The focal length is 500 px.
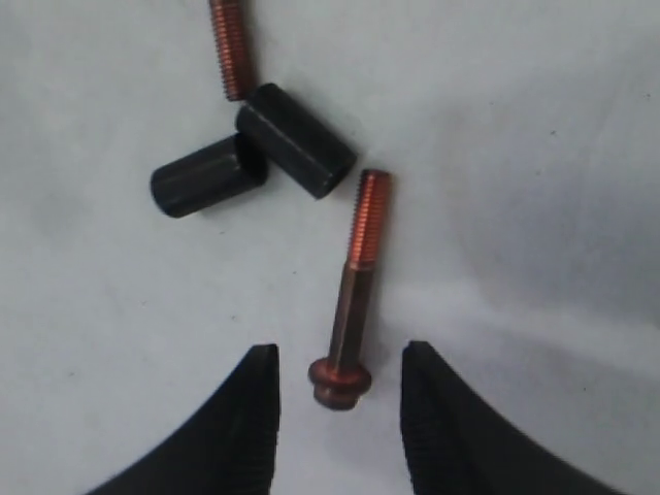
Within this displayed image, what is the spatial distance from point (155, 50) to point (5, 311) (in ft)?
0.43

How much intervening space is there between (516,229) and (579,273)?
0.068ft

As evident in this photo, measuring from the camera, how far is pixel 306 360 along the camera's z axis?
17.7 centimetres

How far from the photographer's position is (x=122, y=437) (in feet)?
0.70

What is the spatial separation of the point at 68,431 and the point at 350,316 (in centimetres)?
15.1

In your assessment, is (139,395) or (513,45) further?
(139,395)

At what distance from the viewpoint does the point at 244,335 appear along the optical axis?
0.598ft

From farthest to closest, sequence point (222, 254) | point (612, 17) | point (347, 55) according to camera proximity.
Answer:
point (222, 254)
point (347, 55)
point (612, 17)

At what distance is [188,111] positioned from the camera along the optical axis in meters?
0.17

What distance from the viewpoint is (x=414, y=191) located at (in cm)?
15.2

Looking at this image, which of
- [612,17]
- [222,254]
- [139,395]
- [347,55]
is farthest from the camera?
[139,395]

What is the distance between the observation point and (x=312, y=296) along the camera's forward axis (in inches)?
6.71

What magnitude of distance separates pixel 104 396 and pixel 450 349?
143 mm

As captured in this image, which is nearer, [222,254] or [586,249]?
[586,249]

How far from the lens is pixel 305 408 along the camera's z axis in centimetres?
18.2

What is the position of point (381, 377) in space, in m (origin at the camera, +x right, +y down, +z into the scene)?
(0.015, 0.051, 0.169)

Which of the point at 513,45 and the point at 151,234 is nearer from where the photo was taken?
the point at 513,45

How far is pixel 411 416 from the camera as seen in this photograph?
0.11 m

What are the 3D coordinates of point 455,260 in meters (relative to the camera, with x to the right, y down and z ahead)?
(0.036, 0.010, 0.153)

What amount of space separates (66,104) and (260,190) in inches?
3.16

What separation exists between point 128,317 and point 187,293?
30 mm

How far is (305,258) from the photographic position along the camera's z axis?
16.8 cm

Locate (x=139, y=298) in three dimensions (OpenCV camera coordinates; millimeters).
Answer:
(-74, 28, 193)
